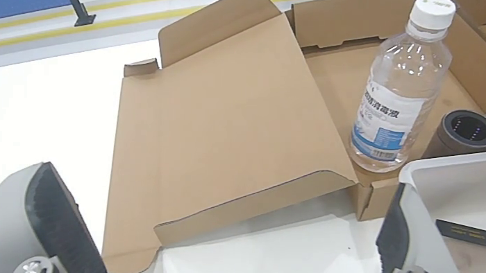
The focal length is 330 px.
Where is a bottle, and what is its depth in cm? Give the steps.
Position in the image: (409, 68)
Endpoints: (371, 69), (436, 96)
Size in the image = √((436 − 371)² + (96 − 69)²) = 70 px
Real size ≈ 6.0 cm
Distance = focal length × real size ÷ size in the image = 330 × 6.0 ÷ 70 = 28.3 cm
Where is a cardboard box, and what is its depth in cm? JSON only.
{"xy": [243, 121], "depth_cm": 39.1}
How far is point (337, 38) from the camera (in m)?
0.504
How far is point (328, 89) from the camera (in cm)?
46.4
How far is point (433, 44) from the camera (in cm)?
26.4
